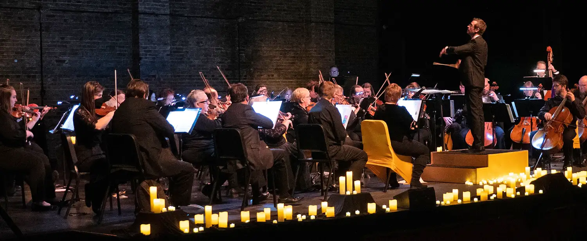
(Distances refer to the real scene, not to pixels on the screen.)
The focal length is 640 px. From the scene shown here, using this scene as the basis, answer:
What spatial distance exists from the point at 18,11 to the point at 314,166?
5405 mm

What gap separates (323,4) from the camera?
13.2 metres

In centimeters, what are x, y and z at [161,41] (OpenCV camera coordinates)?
(-234, -141, 1140)

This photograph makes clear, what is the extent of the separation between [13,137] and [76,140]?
0.68 meters

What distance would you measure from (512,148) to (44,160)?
7.03 m

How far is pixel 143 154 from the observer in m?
5.29

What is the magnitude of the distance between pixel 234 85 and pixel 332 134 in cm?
110

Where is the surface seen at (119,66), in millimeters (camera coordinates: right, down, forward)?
(-3018, -928, 11109)

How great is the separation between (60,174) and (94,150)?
394 centimetres

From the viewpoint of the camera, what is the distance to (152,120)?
530 cm

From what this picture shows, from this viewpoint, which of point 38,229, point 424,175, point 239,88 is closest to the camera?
point 38,229

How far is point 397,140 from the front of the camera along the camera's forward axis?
6879 millimetres

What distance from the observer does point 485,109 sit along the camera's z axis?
8.65 meters

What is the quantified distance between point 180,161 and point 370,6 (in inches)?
361

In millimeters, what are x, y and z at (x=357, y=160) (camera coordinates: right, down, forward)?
(655, 411, 6613)

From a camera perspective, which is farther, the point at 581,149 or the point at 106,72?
the point at 106,72

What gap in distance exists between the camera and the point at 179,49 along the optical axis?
11.8 meters

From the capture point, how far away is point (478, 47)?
714cm

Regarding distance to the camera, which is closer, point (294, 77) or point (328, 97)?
point (328, 97)

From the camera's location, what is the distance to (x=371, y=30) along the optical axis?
13867mm

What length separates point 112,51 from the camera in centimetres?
1102

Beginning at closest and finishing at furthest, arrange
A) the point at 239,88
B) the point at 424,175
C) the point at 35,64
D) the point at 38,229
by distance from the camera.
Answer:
the point at 38,229 < the point at 239,88 < the point at 424,175 < the point at 35,64

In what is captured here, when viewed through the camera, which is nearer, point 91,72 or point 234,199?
point 234,199
